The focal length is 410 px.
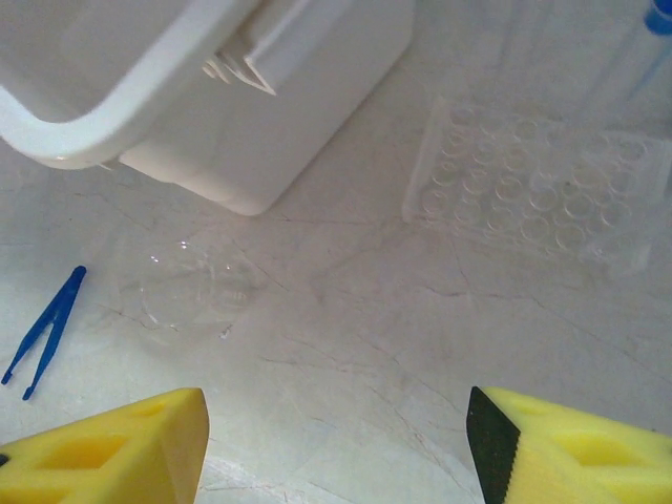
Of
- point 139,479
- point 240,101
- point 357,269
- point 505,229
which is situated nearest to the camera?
point 139,479

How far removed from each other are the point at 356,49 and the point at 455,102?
9.0 centimetres

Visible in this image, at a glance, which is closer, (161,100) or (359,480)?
(161,100)

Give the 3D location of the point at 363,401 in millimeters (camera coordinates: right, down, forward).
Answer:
(21, 95, 263)

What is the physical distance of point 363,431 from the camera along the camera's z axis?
25.9 centimetres

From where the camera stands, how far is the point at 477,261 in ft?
0.870

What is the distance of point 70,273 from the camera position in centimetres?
32.9

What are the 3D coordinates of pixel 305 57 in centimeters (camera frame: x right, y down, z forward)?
(-0.9, -6.8, 14.2)

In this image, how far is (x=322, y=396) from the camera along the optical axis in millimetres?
269

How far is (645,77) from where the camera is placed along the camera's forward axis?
10.46 inches

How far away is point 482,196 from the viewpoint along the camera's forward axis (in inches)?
9.63

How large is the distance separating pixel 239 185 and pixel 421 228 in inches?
4.79

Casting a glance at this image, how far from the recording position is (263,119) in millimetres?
212

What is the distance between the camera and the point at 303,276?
11.33 inches

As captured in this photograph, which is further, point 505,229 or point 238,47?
point 505,229

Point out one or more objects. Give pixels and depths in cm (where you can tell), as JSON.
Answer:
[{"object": "clear cup", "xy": [189, 286]}, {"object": "tweezers", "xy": [65, 299], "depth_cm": 32.0}, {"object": "blue cap", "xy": [659, 16]}, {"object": "clear rack", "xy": [536, 185]}]

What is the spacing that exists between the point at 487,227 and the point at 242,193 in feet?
0.487

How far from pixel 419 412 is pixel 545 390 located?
75mm
